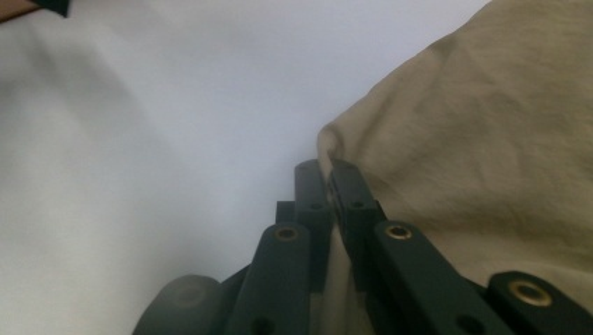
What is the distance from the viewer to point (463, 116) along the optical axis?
0.405 ft

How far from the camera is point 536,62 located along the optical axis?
0.475ft

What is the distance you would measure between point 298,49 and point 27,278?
0.520 ft

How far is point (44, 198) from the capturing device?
131 mm

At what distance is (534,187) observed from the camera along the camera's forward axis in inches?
3.74

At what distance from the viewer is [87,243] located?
0.389ft

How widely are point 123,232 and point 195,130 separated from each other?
5.4 cm

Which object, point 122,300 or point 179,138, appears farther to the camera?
point 179,138

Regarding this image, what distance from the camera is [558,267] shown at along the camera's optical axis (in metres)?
0.084

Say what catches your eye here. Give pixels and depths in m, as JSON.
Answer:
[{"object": "tan trousers", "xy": [474, 152], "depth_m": 0.110}]

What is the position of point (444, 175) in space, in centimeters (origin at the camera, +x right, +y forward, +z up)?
(5.1, 10.4, -0.3)

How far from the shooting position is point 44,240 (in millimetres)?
120

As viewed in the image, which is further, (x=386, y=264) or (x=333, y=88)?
(x=333, y=88)

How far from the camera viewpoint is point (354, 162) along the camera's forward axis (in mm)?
115

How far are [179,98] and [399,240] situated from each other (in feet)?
0.434

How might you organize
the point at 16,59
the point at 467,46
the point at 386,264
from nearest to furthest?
1. the point at 386,264
2. the point at 467,46
3. the point at 16,59

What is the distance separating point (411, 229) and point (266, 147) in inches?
3.14

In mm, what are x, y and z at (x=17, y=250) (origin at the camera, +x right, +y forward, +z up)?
(-110, 119, -33)
